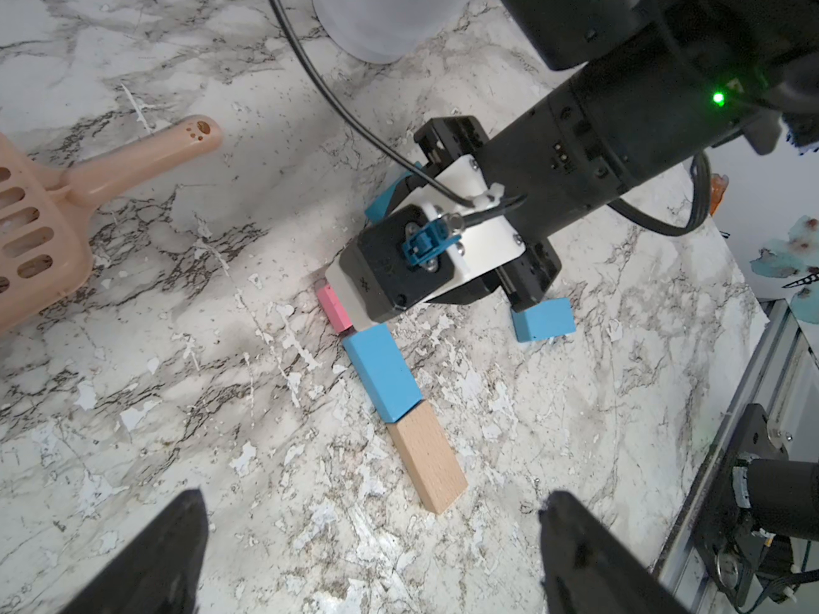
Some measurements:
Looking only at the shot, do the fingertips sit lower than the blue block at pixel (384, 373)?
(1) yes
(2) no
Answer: (1) yes
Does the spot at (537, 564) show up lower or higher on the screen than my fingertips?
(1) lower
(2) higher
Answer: (1) lower
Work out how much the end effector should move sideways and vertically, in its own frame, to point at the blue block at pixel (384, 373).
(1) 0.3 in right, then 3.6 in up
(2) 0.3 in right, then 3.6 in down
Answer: (2) 0.3 in right, then 3.6 in down
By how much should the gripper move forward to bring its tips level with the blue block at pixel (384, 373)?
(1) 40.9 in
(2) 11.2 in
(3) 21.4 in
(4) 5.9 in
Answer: (4) 5.9 in
